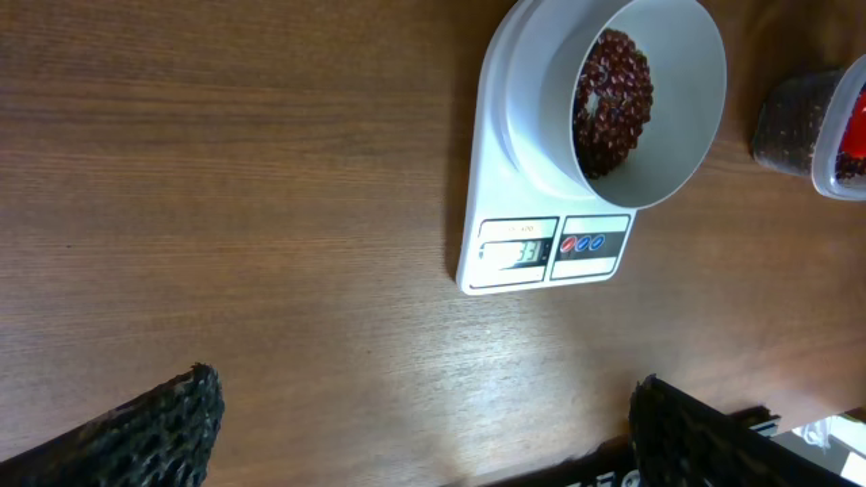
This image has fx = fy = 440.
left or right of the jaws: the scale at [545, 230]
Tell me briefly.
I'm going with right.
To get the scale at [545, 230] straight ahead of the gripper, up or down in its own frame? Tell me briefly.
Go down.
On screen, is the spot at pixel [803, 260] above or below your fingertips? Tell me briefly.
In the photo, the spot at pixel [803, 260] is above the fingertips.
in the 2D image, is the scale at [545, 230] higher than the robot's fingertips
Yes.
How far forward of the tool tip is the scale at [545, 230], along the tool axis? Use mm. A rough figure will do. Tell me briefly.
About 229 mm along the axis.
